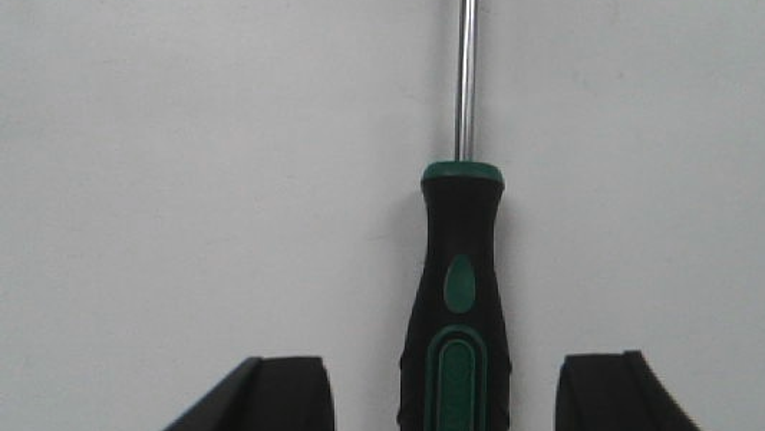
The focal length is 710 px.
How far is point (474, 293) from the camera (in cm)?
20.2
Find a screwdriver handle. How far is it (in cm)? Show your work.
Position in the image: (454, 418)
Opposite edges: (402, 357), (508, 359)
Size in the image = √((508 - 402)² + (359 - 357)²) = 106 px
Physical size ≈ 3.0 cm
Distance = focal length · physical size / size in the image = 710 · 3.0 / 106 = 20.1 cm
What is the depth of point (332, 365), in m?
0.23
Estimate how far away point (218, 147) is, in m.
0.24
